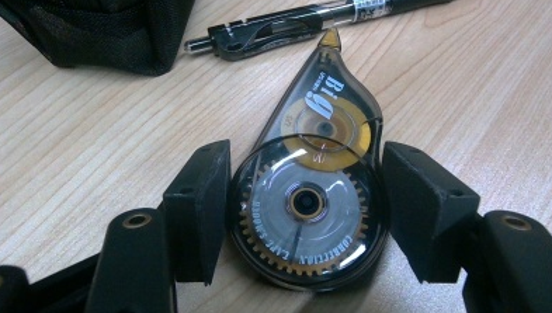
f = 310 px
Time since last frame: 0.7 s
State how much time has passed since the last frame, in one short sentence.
0.7 s have passed since the last frame.
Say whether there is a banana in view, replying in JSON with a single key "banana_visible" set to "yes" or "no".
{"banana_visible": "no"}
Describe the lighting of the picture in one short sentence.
The scene is lit well enough to see clearly, with a soft sheen on the surface.
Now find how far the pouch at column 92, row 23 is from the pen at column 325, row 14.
9.2 centimeters
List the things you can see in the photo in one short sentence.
A correction tape dispenser, a pen, part of a black fabric item and black gripper fingers are visible on a wood-grain surface.
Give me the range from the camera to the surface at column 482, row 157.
11.4 centimeters
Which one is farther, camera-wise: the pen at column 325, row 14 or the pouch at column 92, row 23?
the pen
